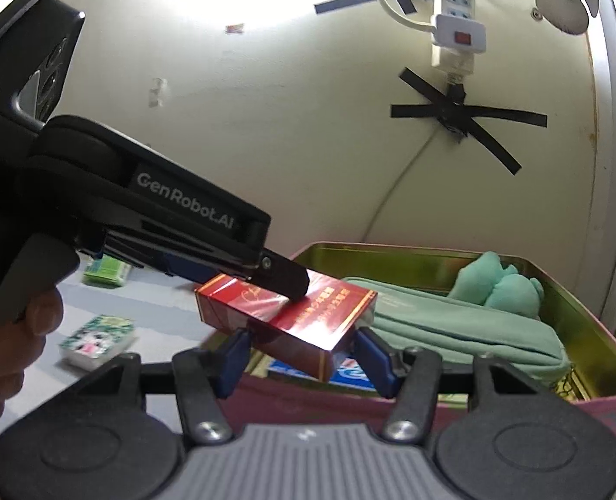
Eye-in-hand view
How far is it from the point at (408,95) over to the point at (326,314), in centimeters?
Just about 36.1cm.
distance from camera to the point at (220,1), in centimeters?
It's 39.5cm away.
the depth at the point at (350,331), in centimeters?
The point at (350,331) sits about 13.7cm away.
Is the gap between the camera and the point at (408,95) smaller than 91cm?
Yes
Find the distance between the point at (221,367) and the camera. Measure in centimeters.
It's 9.3cm away.
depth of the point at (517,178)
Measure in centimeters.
Looks like 38.2cm.
